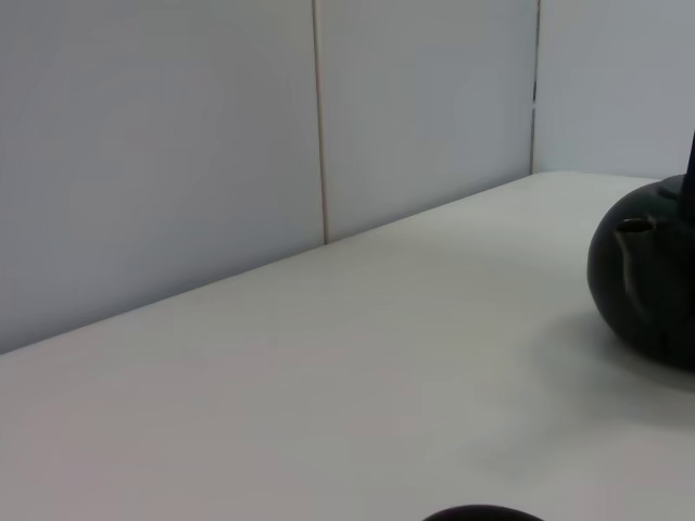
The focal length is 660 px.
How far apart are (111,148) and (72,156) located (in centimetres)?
2.7

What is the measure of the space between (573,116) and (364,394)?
2.034 feet

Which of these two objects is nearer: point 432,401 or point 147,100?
point 432,401

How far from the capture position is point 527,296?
1.474 ft

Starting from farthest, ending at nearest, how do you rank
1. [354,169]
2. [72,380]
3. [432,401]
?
1. [354,169]
2. [72,380]
3. [432,401]

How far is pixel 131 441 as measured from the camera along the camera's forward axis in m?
0.305

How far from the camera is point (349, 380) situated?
0.349m

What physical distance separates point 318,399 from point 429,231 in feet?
1.068

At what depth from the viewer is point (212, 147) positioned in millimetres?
494

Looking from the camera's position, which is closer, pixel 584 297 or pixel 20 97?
pixel 20 97

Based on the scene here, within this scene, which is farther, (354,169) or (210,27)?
(354,169)

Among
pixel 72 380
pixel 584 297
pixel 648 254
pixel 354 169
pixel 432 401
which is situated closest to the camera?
pixel 648 254

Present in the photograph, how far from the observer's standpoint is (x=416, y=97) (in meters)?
0.664

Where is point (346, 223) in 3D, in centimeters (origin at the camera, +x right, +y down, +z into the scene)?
(0.6, -3.8, 62.0)

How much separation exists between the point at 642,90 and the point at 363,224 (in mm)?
388

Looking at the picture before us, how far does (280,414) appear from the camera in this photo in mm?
321

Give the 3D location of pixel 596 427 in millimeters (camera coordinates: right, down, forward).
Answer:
(114, 73, 296)

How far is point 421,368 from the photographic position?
0.358m

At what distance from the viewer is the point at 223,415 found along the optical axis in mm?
323

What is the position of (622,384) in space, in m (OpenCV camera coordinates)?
(0.140, 0.060, 0.330)

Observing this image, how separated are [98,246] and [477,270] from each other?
0.274m

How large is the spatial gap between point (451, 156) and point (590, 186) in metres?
0.177

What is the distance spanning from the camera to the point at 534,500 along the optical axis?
9.87 inches
